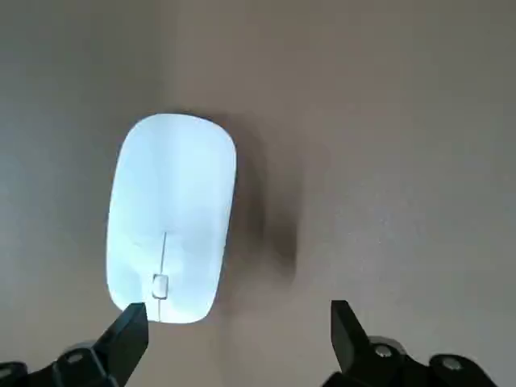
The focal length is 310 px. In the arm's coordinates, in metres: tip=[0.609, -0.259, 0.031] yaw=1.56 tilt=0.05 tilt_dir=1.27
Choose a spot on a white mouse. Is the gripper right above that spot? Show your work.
White mouse: pixel (171, 218)
Spot straight below the gripper: (242, 287)
Gap right in the picture ≈ -0.033 m
Gap up in the picture ≈ 0.044 m
Picture right, in the arm's axes = (cos(yaw), sin(yaw)) = (cos(1.56), sin(1.56)) = (0.011, 1.000)
Picture up, in the arm's axes = (-sin(yaw), cos(yaw)) = (-1.000, 0.011)
Move = gap right × picture right + gap up × picture up = -0.033 × (0.011, 1.000) + 0.044 × (-1.000, 0.011) = (-0.044, -0.033) m
Goal = tip + move = (0.609, -0.259) + (-0.044, -0.033) = (0.565, -0.292) m
Distance to move = √((-0.044)² + (-0.033)²) = 0.055 m
Lined up (within 0.02 m)? 0.055 ≥ 0.02, so no
